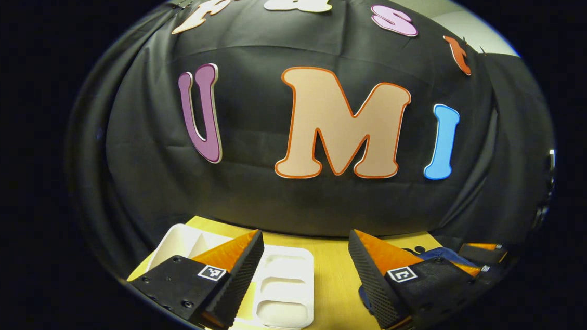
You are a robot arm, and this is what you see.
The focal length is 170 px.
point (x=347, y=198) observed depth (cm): 39.0
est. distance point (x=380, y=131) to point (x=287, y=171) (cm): 23.4
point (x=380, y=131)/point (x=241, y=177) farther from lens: point (x=241, y=177)
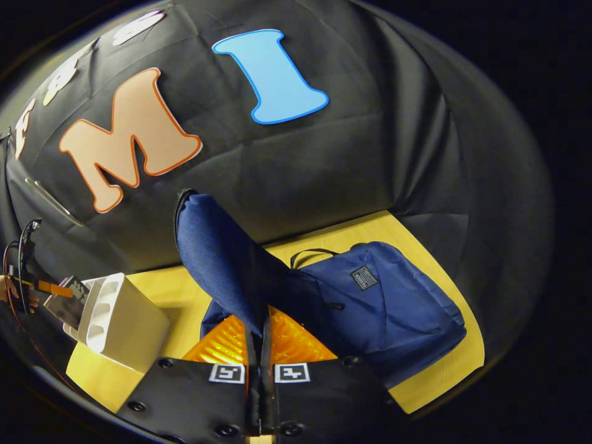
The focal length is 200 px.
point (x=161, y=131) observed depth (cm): 33.8
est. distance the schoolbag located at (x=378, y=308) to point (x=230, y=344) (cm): 25.9
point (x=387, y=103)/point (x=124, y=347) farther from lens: point (x=387, y=103)
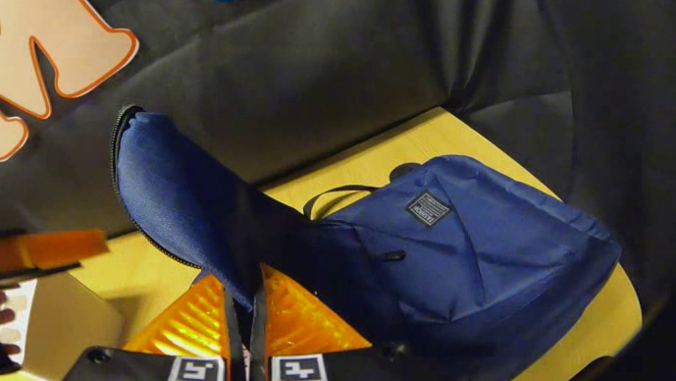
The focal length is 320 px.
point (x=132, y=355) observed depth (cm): 6.4
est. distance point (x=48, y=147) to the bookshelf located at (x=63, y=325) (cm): 36.9
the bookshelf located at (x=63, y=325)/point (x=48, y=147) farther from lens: point (x=48, y=147)
